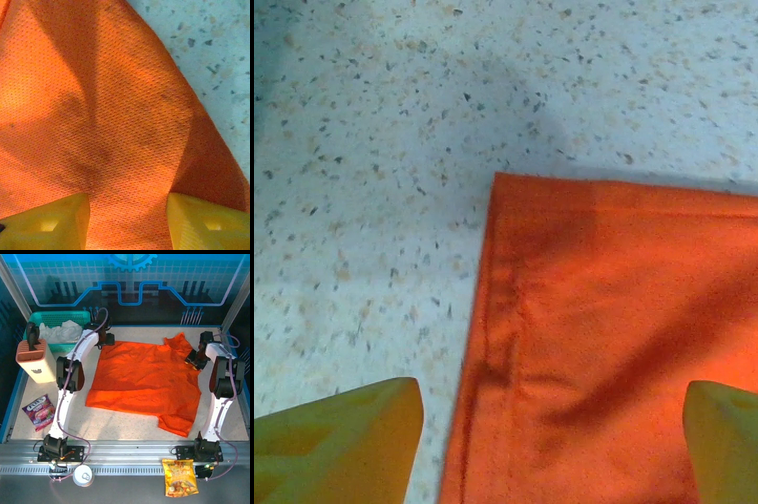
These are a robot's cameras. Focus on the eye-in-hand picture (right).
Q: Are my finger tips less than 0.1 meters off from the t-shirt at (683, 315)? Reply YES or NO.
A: YES
